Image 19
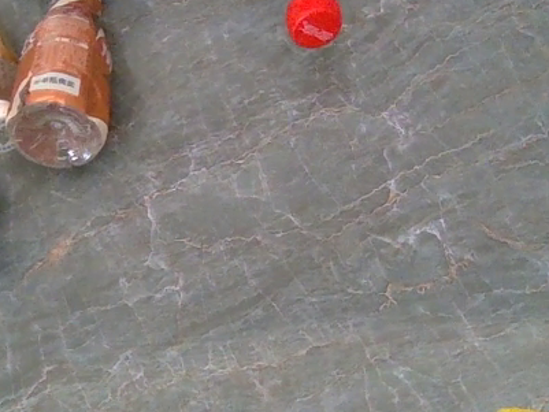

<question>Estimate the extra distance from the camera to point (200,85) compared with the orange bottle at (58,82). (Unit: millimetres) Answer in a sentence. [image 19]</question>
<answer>The additional distance from the camera to point (200,85), beyond the orange bottle at (58,82), is 59 mm.</answer>
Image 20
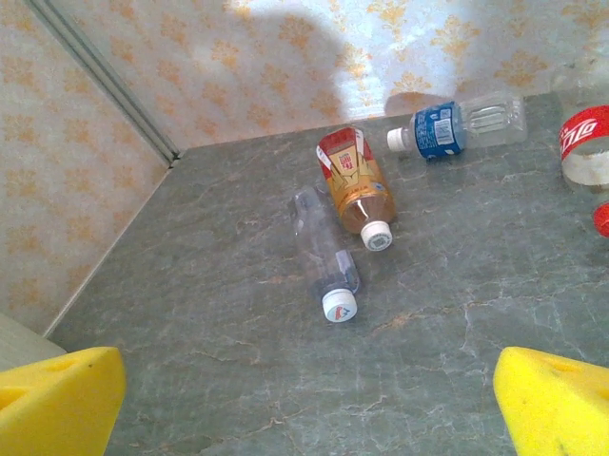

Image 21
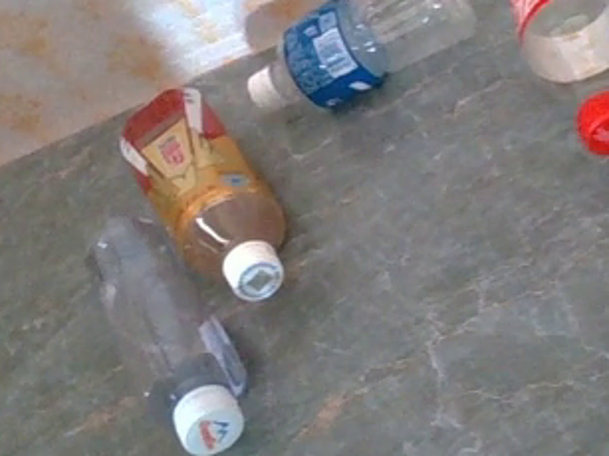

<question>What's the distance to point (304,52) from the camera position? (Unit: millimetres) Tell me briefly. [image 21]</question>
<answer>Along the camera's viewing axis, point (304,52) is 505 mm out.</answer>
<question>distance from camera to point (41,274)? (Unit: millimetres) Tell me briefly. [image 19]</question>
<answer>Point (41,274) appears at a camera distance of 307 mm.</answer>
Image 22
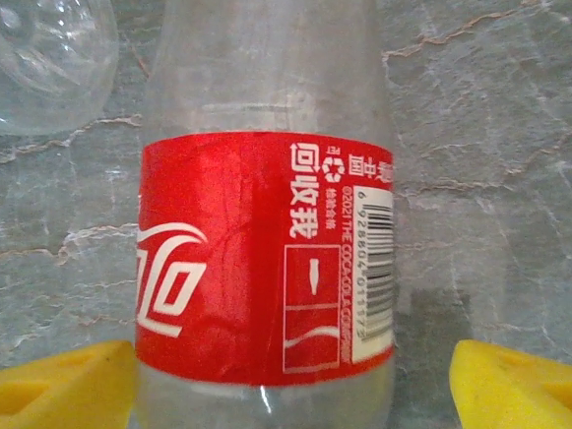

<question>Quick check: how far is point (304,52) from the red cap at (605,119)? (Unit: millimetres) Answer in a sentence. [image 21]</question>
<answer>As the crow flies, point (304,52) to the red cap at (605,119) is 217 mm.</answer>
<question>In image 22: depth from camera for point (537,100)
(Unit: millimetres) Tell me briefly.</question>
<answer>In camera coordinates, point (537,100) has a depth of 120 mm.</answer>
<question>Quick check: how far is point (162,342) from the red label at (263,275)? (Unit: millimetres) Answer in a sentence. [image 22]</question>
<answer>distance from point (162,342) to the red label at (263,275) is roughly 24 mm</answer>
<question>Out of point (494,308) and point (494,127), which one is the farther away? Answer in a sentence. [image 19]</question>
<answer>Between point (494,308) and point (494,127), the object deeper in the scene is point (494,127).</answer>
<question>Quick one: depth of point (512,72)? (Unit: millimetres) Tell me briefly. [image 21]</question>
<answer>Along the camera's viewing axis, point (512,72) is 472 mm out.</answer>
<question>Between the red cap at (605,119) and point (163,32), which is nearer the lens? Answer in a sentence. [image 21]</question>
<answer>Point (163,32) and the red cap at (605,119) differ in depth, and the closer of them is the red cap at (605,119).</answer>
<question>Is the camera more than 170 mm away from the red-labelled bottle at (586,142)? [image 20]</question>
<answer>yes</answer>
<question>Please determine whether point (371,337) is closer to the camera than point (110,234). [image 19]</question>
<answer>yes</answer>
